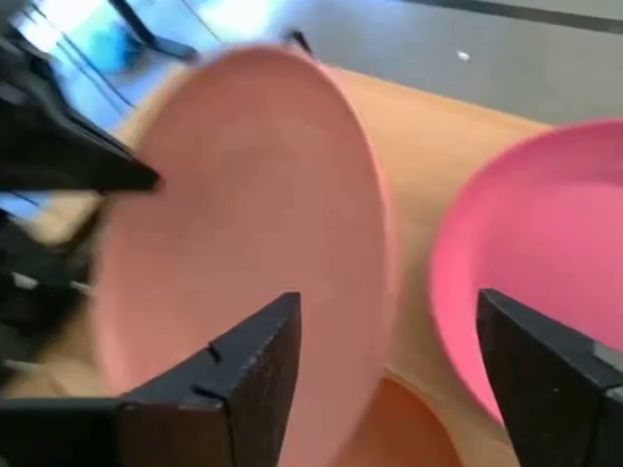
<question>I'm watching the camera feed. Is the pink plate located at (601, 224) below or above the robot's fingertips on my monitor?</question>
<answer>above</answer>
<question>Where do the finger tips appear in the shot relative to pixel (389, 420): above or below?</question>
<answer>above</answer>
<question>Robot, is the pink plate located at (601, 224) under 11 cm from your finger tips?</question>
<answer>no</answer>
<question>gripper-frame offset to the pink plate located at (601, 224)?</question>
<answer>13.1 cm right; 2.2 cm down; 12.9 cm forward</answer>
